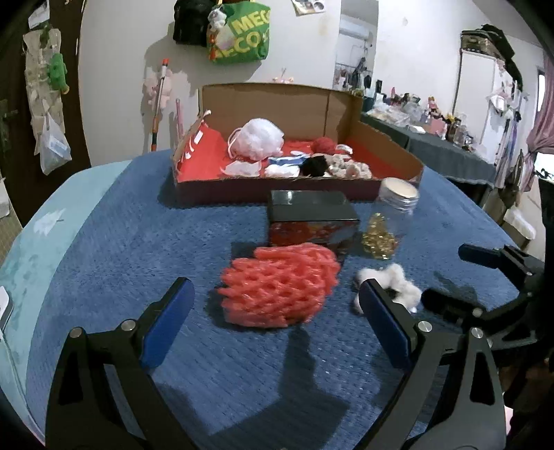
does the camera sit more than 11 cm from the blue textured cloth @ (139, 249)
yep
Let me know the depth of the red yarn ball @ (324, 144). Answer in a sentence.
The camera is 41.3 cm from the red yarn ball @ (324, 144).
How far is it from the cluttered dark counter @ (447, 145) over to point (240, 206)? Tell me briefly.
Close to 123.3 cm.
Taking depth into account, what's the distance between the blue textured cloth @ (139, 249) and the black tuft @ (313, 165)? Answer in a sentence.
That's roughly 26.0 cm.
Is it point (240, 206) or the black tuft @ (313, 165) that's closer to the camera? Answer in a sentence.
That's point (240, 206).
